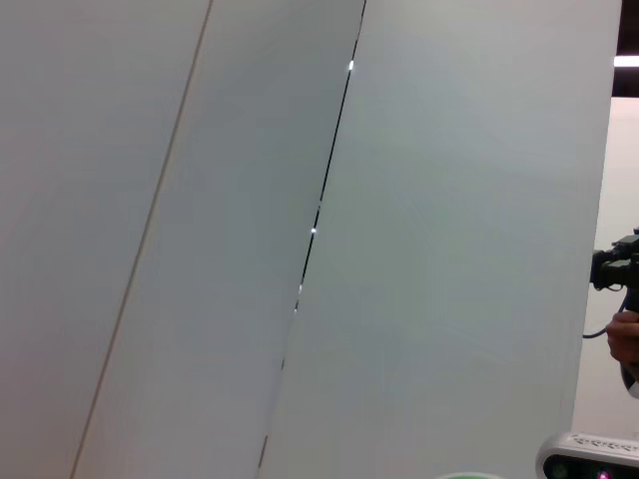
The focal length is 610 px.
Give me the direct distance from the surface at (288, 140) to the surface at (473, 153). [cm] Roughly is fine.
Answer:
around 29 cm
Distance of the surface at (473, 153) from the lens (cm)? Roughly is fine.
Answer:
around 91 cm
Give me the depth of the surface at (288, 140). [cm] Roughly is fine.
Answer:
around 81 cm
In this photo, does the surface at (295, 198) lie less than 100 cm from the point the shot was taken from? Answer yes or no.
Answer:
yes
